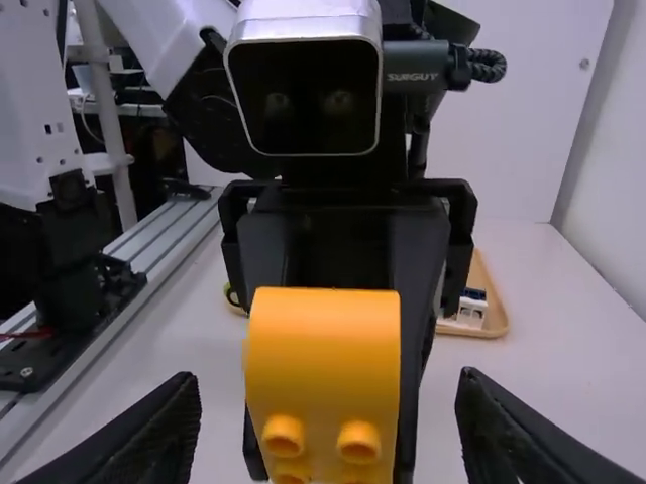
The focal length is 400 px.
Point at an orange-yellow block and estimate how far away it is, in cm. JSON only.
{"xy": [321, 377], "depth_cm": 8.0}
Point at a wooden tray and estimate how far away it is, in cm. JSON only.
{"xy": [497, 322], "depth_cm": 52.0}
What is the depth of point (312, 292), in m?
0.09
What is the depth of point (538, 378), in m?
0.44
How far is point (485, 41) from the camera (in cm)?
68.7
